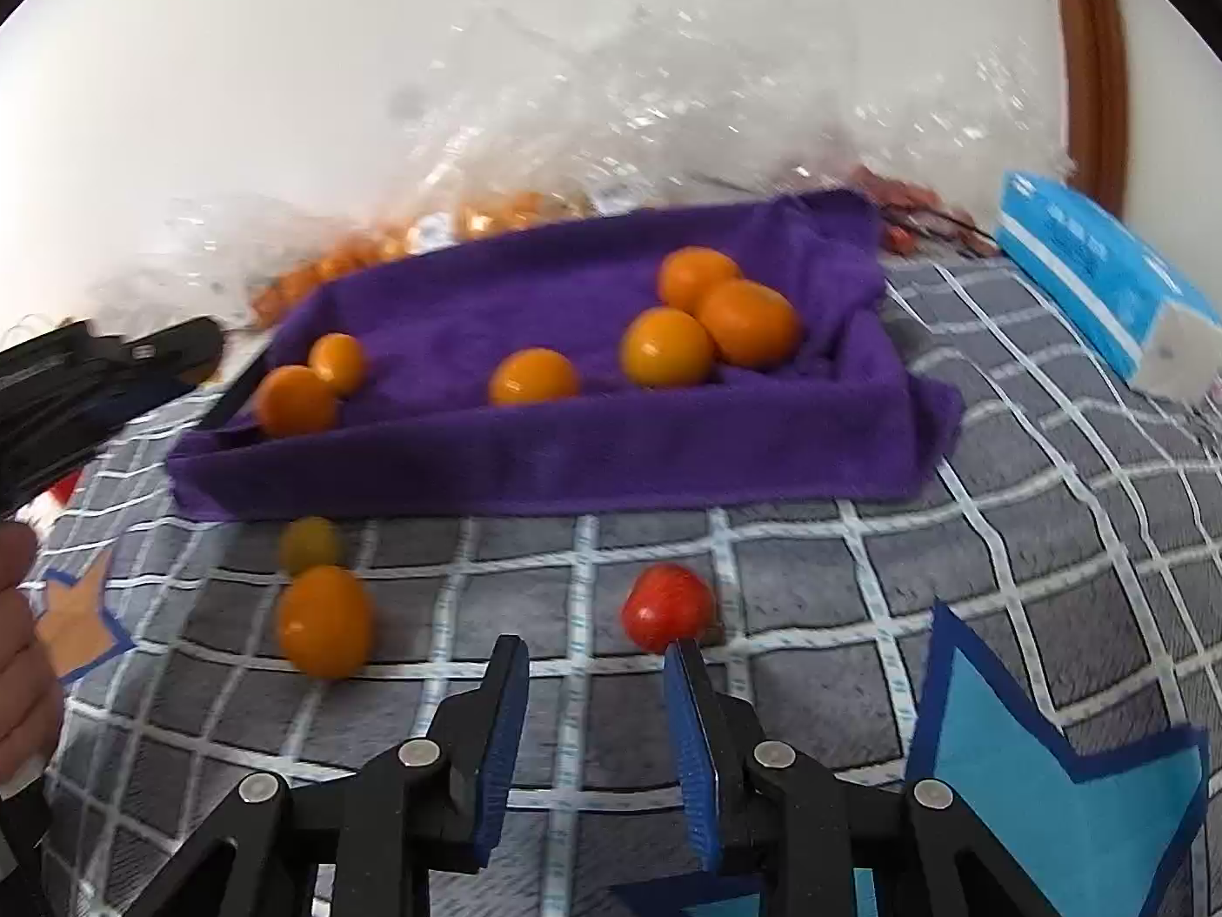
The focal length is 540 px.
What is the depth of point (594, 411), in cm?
15.9
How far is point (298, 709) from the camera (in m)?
0.14
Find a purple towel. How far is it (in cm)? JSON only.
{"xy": [834, 425], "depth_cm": 14.7}
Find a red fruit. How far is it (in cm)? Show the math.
Pixel: (670, 605)
Endpoints: (634, 642), (699, 576)
Size in pixels = sqrt((699 - 634)^2 + (642 - 576)^2) = 93 px
Physical size ≈ 2.3 cm
Distance from the camera = focal length * physical size / size in pixels = 540 * 2.3 / 93 = 13.4 cm
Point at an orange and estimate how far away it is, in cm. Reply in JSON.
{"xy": [326, 609], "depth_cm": 14.2}
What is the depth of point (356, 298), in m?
0.33
